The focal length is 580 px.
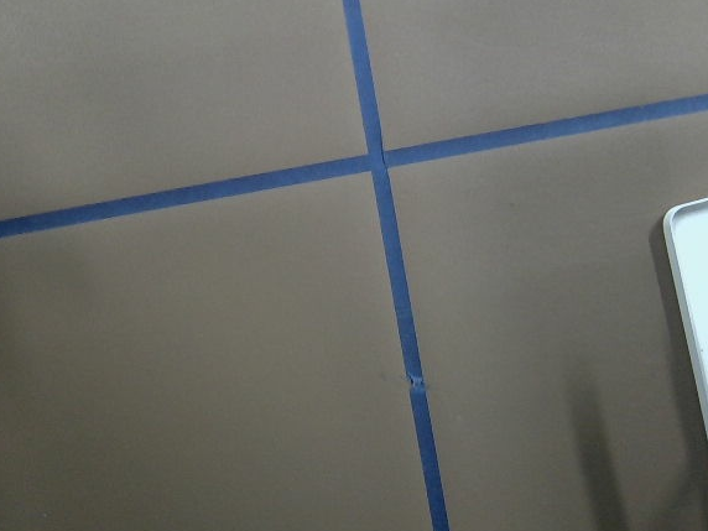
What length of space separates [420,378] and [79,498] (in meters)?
0.217

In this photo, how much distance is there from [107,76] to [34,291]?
132 millimetres

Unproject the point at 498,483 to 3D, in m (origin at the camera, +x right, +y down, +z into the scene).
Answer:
(0.088, 0.133, 0.350)

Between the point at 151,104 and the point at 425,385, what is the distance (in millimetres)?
230

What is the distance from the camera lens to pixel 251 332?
339 mm

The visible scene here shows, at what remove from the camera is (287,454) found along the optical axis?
34.4 centimetres

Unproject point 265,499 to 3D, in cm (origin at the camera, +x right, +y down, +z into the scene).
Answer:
(-5.3, 14.1, 34.4)

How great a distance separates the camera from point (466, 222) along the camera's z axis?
0.342m

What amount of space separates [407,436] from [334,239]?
12.6cm

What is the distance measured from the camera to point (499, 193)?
1.121 feet

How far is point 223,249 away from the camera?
337 millimetres

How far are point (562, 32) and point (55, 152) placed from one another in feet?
0.990

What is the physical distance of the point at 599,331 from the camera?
348mm

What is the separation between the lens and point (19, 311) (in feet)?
1.094

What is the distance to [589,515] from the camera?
35.3 cm

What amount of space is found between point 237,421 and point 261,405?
18 millimetres

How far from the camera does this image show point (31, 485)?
1.110 ft

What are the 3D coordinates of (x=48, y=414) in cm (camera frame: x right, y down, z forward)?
(-18.1, 8.8, 33.7)
